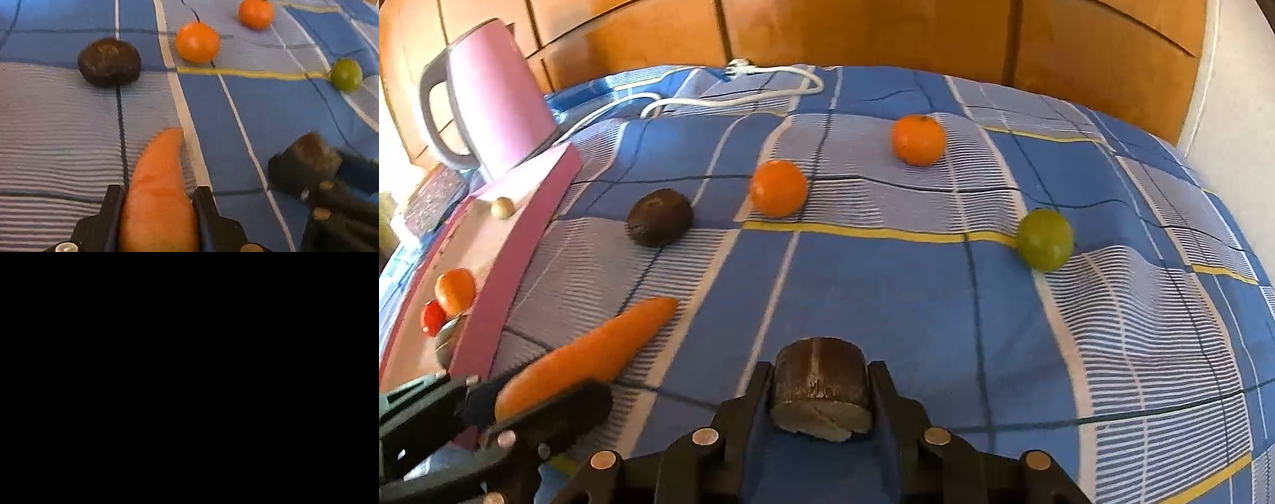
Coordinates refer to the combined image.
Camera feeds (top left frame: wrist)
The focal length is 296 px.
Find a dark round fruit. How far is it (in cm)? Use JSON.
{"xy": [109, 61], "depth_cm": 19.0}
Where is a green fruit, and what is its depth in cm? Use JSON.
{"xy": [345, 73], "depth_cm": 23.5}
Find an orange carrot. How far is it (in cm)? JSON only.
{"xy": [159, 204], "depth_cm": 10.5}
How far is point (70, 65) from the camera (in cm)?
20.8
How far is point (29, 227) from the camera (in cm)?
12.2
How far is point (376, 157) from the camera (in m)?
0.18
